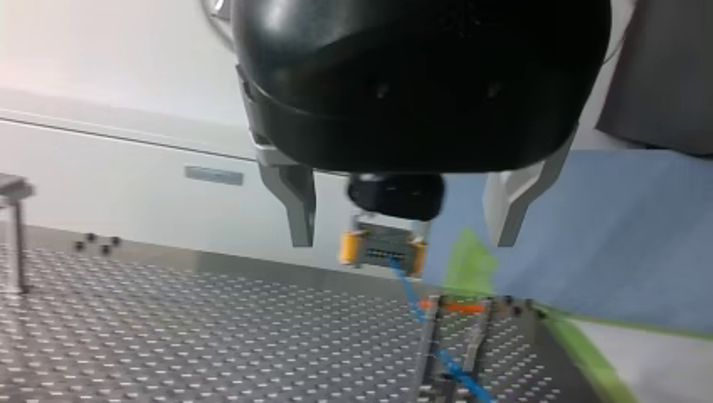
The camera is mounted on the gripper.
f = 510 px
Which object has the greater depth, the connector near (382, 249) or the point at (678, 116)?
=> point at (678, 116)
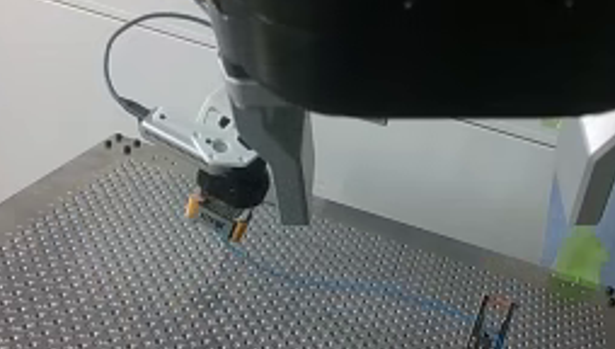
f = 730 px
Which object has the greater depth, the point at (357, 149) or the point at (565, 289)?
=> point at (357, 149)
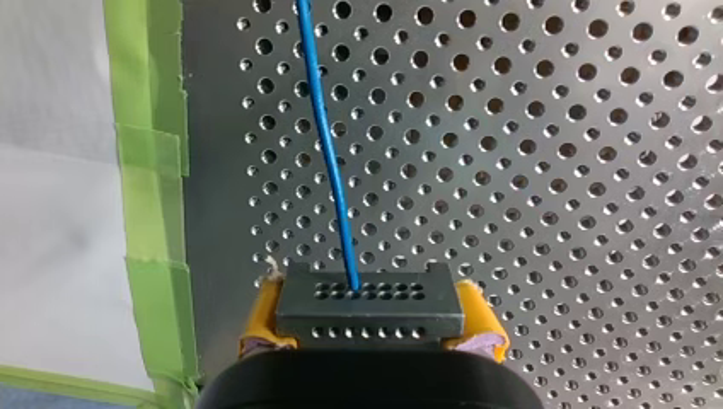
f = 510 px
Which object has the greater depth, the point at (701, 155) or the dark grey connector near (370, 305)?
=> point at (701, 155)
